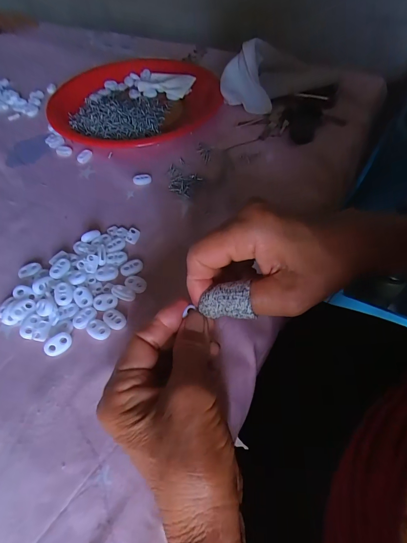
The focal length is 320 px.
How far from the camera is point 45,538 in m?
0.195

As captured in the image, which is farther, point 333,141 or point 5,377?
point 333,141

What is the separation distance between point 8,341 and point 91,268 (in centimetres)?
9.4

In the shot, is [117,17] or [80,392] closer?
[80,392]

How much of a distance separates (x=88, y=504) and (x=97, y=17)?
3.785 feet

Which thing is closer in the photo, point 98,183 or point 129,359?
point 129,359

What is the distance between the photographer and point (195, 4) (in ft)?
2.231

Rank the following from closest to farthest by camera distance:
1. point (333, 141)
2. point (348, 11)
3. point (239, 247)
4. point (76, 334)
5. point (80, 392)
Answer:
point (239, 247) < point (80, 392) < point (76, 334) < point (333, 141) < point (348, 11)

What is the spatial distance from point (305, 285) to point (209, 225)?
17.9cm

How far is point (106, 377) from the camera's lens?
252 mm

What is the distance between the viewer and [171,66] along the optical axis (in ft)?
1.738

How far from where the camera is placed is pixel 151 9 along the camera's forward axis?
2.549ft

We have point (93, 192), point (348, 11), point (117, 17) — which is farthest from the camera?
point (117, 17)

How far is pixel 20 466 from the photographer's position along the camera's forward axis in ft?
0.713

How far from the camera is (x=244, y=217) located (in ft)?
0.626

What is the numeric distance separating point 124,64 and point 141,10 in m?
0.422

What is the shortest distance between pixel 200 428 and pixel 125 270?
184 millimetres

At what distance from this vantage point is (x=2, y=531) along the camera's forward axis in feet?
0.648

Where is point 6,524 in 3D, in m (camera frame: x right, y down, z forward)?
(-0.124, 0.159, 0.199)

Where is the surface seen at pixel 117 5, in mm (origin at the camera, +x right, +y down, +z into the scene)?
(-221, -685, 814)

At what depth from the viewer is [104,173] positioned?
1.325ft

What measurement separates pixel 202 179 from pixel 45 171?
0.206 metres

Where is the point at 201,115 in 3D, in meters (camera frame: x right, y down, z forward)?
(-0.003, -0.233, 0.471)
